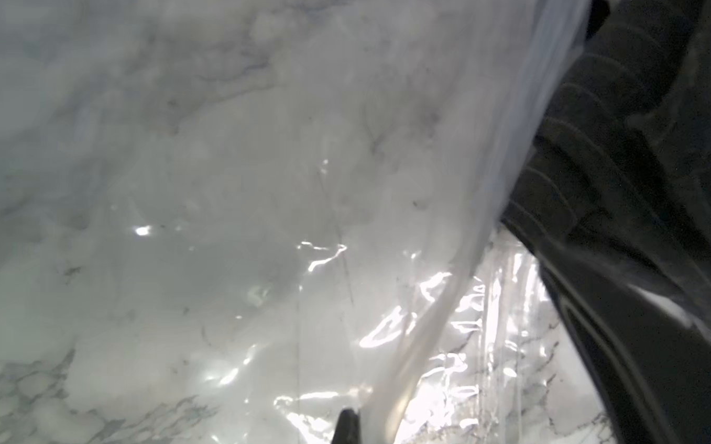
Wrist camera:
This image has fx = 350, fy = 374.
Question: Checking: how far is the surface at 68,239 from the surface at 319,168?
(A) 132 millimeters
(B) 94 millimeters
(C) 185 millimeters
Answer: (B) 94 millimeters

Question: Camera distance of the surface at 298,7?
(A) 127 millimeters
(B) 89 millimeters
Answer: (A) 127 millimeters

Question: Estimate the camera's range to the surface at 126,400.
(A) 131 millimeters
(B) 281 millimeters
(C) 192 millimeters
Answer: (A) 131 millimeters

Question: distance camera the surface at 3,347
(A) 61 millimeters
(B) 125 millimeters
(C) 258 millimeters
Answer: (B) 125 millimeters

Question: please estimate depth for the surface at 68,239
(A) 1063 millimeters
(B) 521 millimeters
(C) 256 millimeters
(D) 125 millimeters
Answer: (D) 125 millimeters

